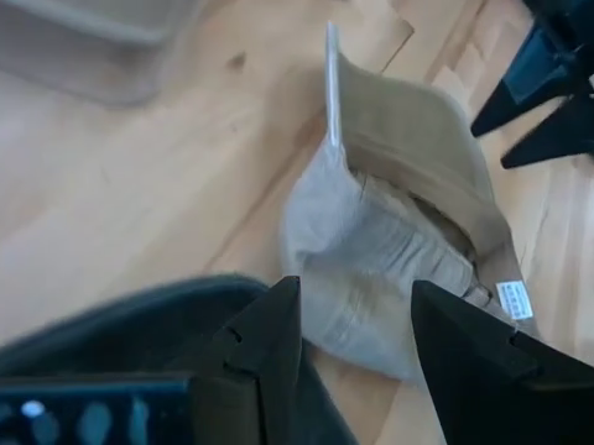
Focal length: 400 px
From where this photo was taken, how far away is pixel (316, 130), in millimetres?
305 mm
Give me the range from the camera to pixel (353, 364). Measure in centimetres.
25.0 cm
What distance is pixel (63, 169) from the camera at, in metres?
0.213 m
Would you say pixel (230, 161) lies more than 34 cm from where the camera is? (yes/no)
no
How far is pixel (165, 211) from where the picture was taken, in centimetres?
23.0 cm
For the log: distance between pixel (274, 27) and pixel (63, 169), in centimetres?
19.7 cm
